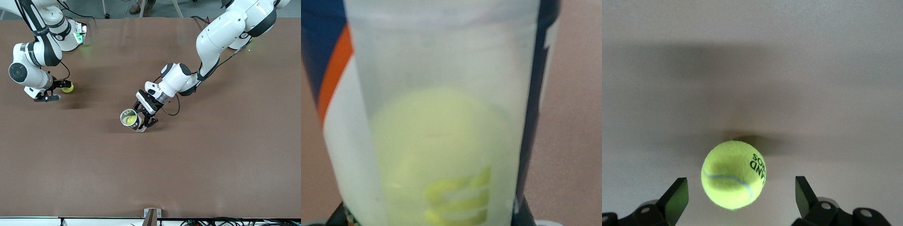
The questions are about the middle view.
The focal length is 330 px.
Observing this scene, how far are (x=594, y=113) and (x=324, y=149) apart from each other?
0.24 m

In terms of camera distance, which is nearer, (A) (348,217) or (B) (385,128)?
(B) (385,128)

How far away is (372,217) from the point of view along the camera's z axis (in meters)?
0.11

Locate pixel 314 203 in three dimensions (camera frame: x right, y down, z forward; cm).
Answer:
(-10.4, 6.8, 25.5)

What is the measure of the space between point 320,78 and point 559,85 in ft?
0.90

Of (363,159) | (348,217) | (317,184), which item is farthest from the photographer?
(317,184)

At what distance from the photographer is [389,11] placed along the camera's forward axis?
0.07 meters

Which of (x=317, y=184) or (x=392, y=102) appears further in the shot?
(x=317, y=184)

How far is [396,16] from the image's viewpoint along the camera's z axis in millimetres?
69

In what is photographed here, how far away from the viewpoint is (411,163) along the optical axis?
9.2 cm

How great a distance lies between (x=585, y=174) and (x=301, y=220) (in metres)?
0.22

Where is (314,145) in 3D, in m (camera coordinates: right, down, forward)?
(-0.119, 0.028, 0.289)

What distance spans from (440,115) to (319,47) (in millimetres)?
34

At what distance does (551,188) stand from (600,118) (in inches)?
3.43

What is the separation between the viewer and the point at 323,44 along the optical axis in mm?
78

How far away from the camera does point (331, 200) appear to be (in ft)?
0.84

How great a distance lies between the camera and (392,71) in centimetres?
7.7

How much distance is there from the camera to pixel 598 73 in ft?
1.08

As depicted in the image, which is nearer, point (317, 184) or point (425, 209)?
point (425, 209)

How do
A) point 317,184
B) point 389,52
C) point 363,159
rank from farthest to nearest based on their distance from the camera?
1. point 317,184
2. point 363,159
3. point 389,52

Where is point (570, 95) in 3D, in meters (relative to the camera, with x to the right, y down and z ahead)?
(0.114, -0.016, 0.311)

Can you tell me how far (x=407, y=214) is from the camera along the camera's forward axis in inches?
4.07

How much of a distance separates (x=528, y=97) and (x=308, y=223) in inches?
8.49
